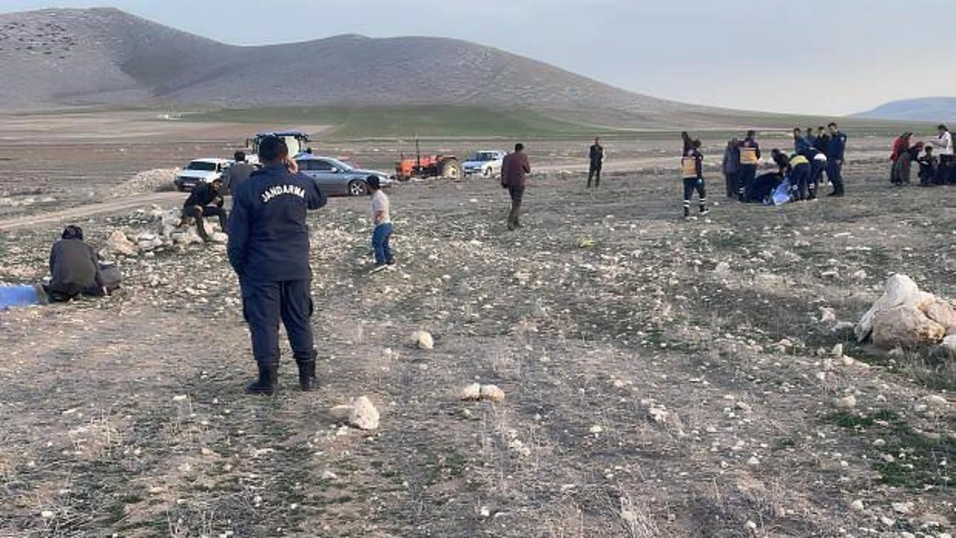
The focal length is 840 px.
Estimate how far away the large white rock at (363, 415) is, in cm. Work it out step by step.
Endpoints: (363, 395), (363, 430)
Physical size ≈ 22.9 cm
Size in pixels = 430 − 395 = 35 px
Depth = focal length × physical size / size in pixels = 840 × 22.9 / 35 = 549.6 cm
